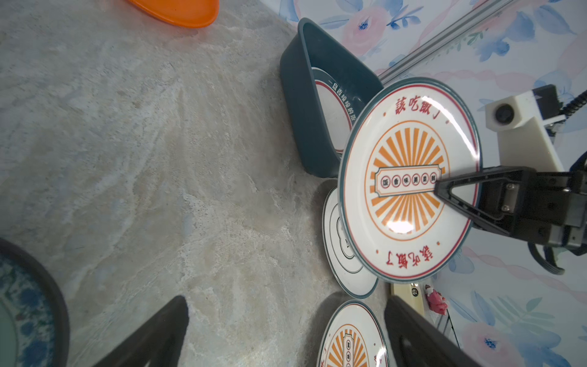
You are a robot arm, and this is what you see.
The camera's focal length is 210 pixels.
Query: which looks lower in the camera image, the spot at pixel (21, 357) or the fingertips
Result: The spot at pixel (21, 357).
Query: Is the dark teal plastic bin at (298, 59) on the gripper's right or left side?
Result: Right.
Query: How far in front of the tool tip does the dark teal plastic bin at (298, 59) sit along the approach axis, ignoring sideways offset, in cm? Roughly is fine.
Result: 28cm.
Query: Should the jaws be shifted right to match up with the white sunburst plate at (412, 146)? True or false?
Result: True.
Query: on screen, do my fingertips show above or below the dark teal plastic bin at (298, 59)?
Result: Below.
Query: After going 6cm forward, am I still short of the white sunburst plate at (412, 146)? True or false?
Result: True.
